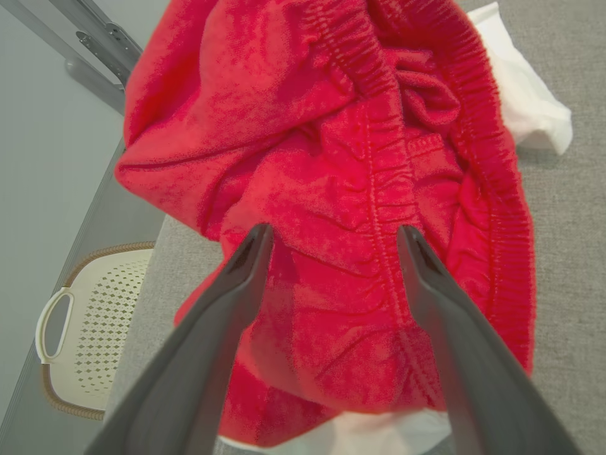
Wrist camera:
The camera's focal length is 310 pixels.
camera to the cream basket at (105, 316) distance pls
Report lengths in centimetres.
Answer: roughly 56.0 cm
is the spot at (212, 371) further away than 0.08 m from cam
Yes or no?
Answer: no
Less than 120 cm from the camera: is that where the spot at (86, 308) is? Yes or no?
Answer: yes
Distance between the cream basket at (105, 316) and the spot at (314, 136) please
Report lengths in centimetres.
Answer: roughly 59.2 cm
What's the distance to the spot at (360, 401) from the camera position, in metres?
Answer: roughly 0.103 m
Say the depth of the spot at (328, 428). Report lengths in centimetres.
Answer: roughly 10.8 cm
